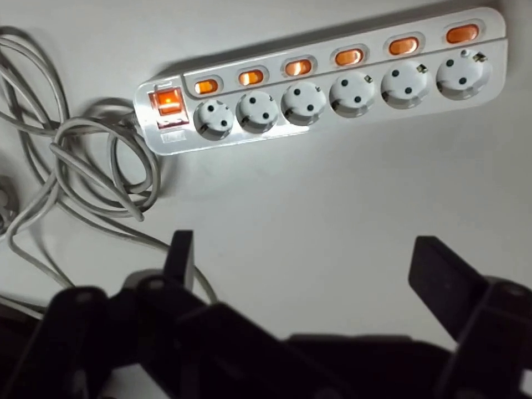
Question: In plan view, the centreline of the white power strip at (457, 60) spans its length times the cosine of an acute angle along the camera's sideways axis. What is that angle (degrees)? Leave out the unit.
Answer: 11

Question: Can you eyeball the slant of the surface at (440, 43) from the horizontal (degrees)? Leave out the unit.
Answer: 9

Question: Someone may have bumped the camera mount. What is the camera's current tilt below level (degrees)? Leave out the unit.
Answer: 62

